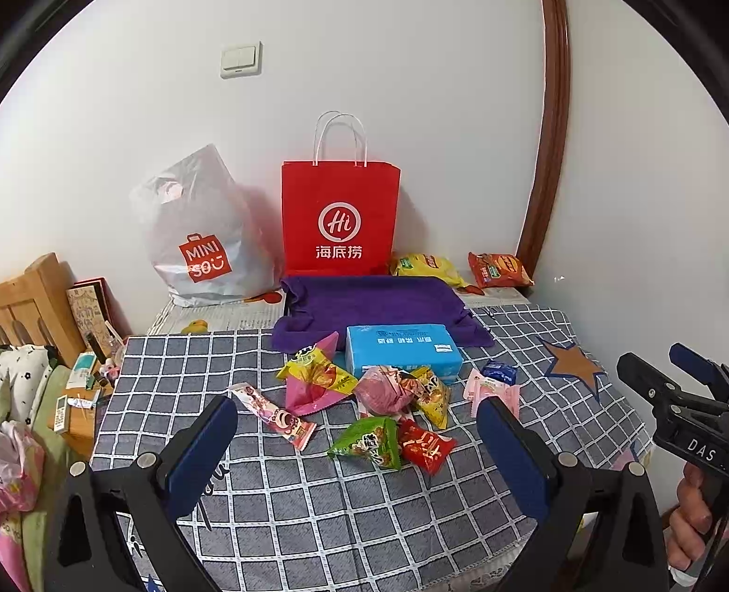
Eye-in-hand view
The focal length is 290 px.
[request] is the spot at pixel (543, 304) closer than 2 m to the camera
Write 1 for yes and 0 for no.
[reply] 1
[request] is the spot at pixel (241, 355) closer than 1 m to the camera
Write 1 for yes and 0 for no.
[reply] 1
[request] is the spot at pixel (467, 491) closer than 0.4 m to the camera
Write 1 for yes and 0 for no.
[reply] 1
